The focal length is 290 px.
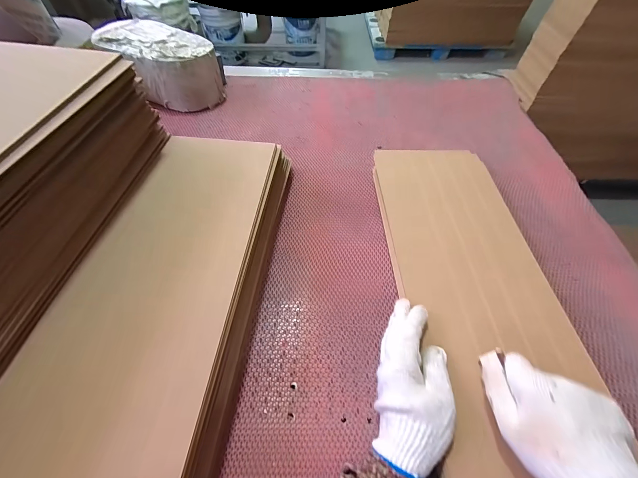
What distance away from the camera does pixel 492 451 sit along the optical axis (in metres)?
0.293

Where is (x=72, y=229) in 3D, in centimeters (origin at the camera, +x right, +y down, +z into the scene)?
(-29.9, -1.1, 35.0)

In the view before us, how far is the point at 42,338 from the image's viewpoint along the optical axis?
308 mm

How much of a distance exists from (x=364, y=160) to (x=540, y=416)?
1.624 feet

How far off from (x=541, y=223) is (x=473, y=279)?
0.753 ft

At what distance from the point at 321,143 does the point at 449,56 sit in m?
2.054

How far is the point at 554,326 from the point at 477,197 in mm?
221

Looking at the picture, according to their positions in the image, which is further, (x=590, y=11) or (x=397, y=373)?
(x=590, y=11)

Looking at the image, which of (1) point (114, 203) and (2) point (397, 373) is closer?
(2) point (397, 373)

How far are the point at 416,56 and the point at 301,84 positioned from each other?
70.13 inches

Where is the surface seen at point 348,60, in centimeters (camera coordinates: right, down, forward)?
(22.7, -136.5, 221.2)

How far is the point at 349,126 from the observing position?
667 millimetres

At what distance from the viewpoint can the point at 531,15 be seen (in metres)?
1.821

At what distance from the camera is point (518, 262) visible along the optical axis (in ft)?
1.354

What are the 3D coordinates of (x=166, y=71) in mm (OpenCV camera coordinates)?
(-322, -354, 610)

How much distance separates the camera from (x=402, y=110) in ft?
2.234

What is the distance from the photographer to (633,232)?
4.368ft

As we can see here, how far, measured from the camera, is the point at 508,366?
0.301 m

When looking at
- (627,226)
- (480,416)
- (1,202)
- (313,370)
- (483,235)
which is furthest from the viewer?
(627,226)

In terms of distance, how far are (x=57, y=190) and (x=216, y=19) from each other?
2.099 meters

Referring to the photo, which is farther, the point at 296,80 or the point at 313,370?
the point at 296,80

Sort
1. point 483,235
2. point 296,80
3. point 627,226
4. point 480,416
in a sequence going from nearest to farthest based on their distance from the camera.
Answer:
point 480,416
point 483,235
point 296,80
point 627,226

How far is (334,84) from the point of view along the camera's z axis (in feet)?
2.460
